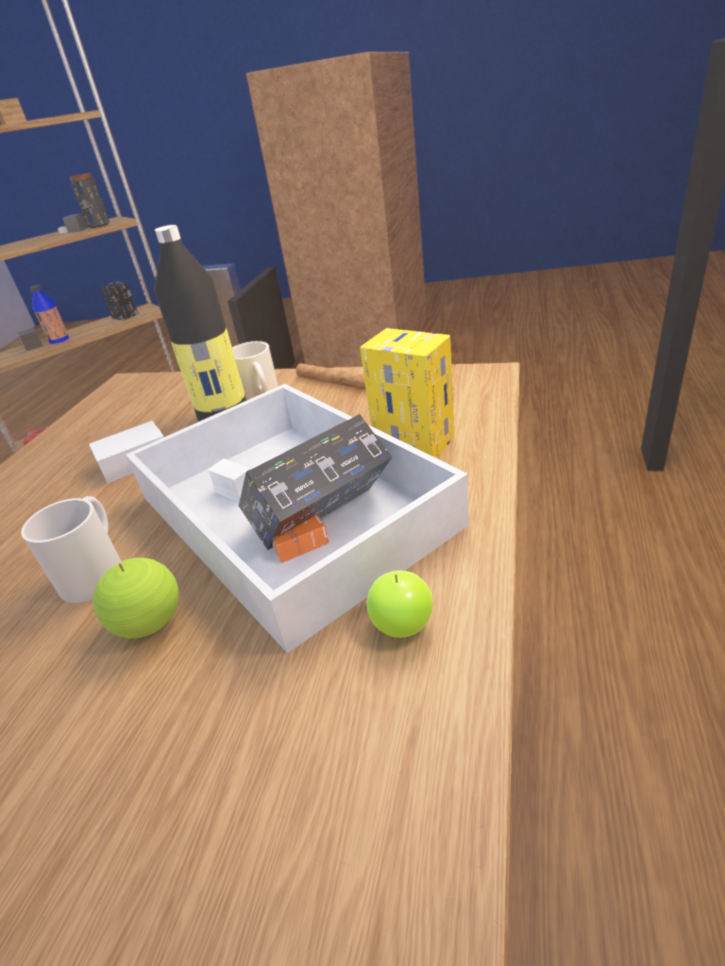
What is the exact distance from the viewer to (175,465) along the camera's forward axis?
32.25 inches

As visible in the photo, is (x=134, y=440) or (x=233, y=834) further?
(x=134, y=440)

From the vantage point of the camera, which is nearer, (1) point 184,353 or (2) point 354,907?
(2) point 354,907

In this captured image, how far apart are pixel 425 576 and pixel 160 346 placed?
11.465 ft

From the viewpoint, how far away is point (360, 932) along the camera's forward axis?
0.37 meters

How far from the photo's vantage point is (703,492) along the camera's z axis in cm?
184.8

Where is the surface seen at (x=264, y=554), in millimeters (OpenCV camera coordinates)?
(-116, 85, 680)

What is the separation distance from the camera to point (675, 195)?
141.89 inches

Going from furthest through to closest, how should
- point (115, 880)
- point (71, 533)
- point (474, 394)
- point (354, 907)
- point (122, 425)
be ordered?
point (122, 425) > point (474, 394) > point (71, 533) > point (115, 880) > point (354, 907)

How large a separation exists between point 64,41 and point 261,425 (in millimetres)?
3889

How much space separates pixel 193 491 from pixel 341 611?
1.098 ft

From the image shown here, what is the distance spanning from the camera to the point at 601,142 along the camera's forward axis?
3.47 m

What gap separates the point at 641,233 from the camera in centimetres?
374.5

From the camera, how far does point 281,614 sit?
53.4 centimetres

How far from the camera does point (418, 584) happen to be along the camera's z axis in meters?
0.54

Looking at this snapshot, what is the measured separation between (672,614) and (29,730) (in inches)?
57.80

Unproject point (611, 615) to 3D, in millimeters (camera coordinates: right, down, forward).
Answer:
(655, 349, 1504)
